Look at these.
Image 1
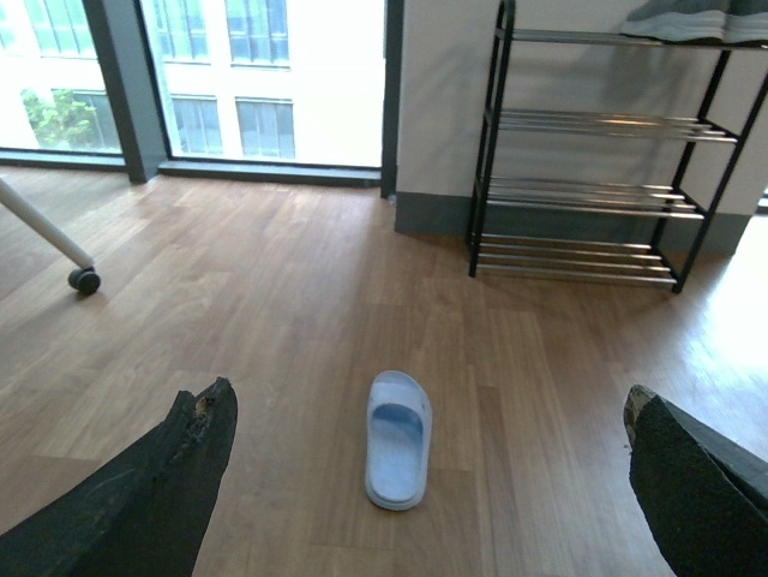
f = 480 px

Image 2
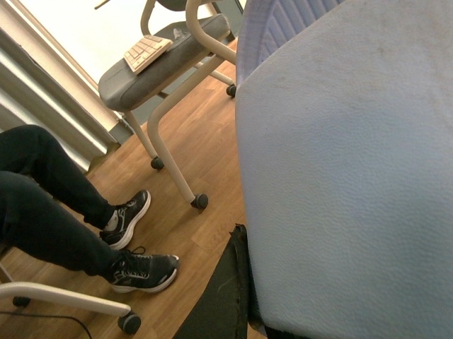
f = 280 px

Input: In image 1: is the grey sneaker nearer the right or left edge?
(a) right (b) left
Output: a
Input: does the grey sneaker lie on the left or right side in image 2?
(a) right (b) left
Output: b
